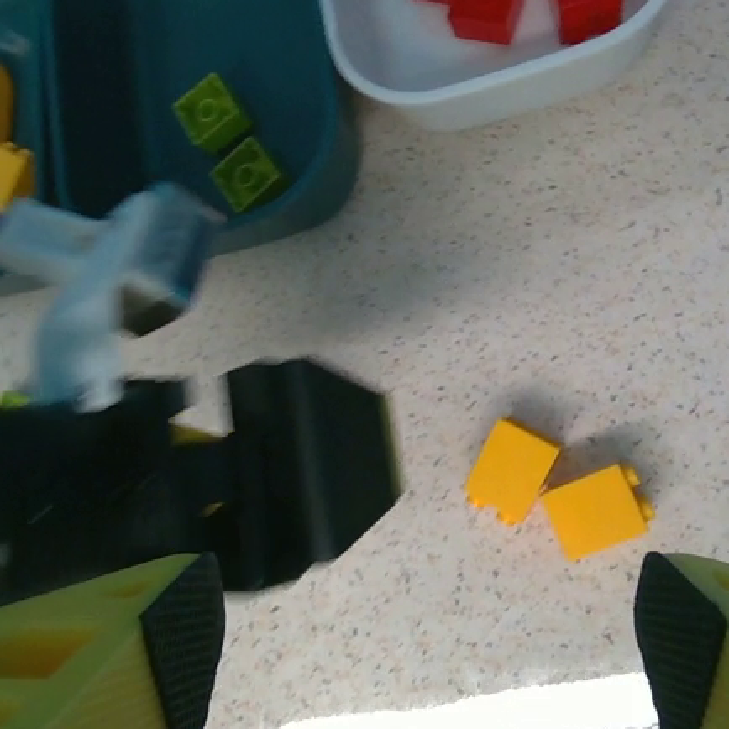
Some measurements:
- Which way along the image's horizontal axis does the small green studded plastic brick at pixel x=209, y=113 need to go to meet the red lego at pixel x=590, y=0? Reply with left or right. Answer in JSON.
- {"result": "right"}
- In the image, going from the red lego at pixel x=590, y=0 to the small green studded plastic brick at pixel x=209, y=113, is the direction up or down? Answer in JSON.
- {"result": "down"}
- Is the small green studded plastic brick at pixel x=209, y=113 thinner than 6.4 centimetres in width? Answer in JSON.
- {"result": true}
